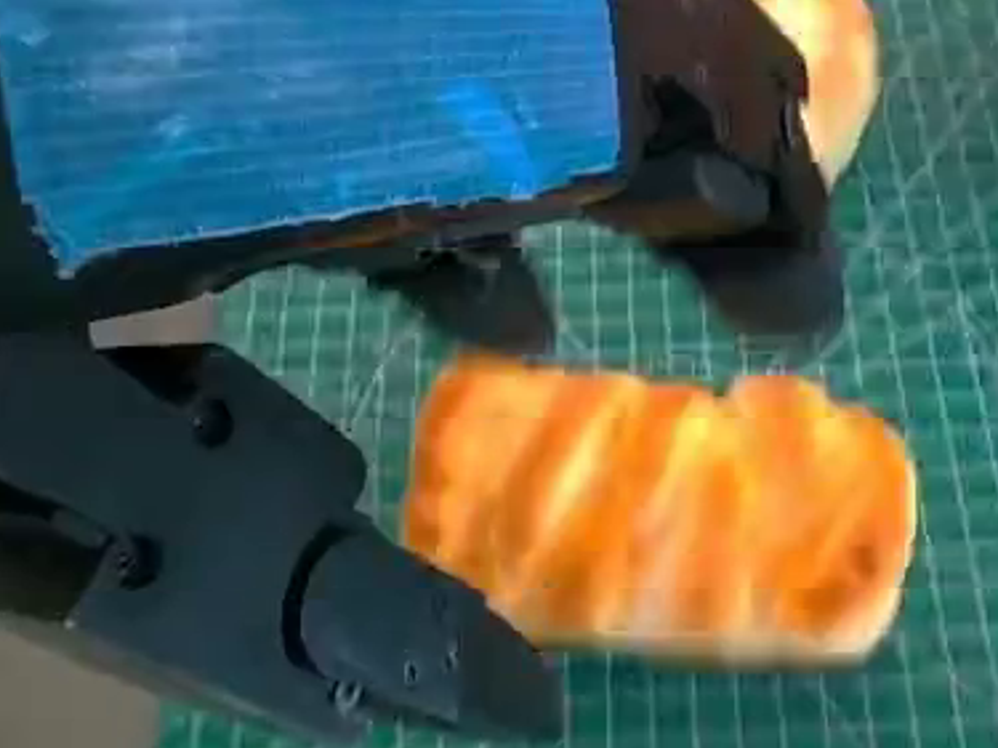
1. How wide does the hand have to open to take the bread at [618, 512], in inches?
2.2 inches
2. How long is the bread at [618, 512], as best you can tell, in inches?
4.1 inches
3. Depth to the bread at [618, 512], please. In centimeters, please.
21.2 centimeters
